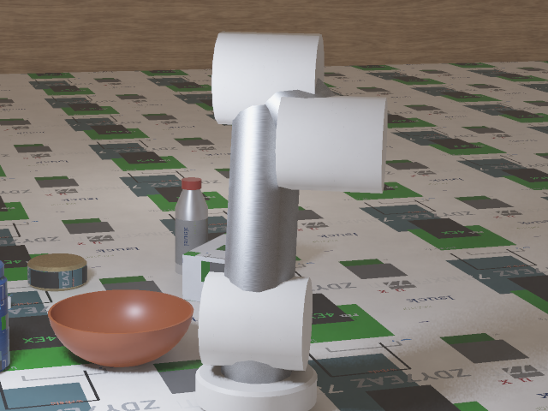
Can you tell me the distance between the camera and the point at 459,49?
4.611 m

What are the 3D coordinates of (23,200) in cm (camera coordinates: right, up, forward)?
(-46.3, 0.9, 236.6)

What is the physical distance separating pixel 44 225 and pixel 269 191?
906mm

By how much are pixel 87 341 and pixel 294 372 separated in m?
0.244

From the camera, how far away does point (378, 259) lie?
2.000 metres

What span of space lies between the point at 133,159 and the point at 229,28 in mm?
1655

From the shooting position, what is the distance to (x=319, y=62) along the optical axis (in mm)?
1398

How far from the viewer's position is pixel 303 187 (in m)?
1.368

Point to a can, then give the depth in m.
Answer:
(56, 271), 1.802 m

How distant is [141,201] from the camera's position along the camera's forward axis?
237.3cm

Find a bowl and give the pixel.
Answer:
(121, 318)

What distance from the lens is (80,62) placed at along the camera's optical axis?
4.210 m

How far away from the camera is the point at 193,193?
188.2 cm

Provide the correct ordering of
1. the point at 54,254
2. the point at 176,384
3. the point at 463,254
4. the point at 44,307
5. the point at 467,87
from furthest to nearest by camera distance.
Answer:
the point at 467,87, the point at 463,254, the point at 54,254, the point at 44,307, the point at 176,384

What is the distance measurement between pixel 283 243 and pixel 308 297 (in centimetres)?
6.8

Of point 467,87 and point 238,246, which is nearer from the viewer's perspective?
point 238,246

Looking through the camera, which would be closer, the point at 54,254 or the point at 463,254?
the point at 54,254

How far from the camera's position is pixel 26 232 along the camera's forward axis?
7.011 feet

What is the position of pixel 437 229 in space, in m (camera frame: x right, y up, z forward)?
(0.281, -0.042, 2.194)
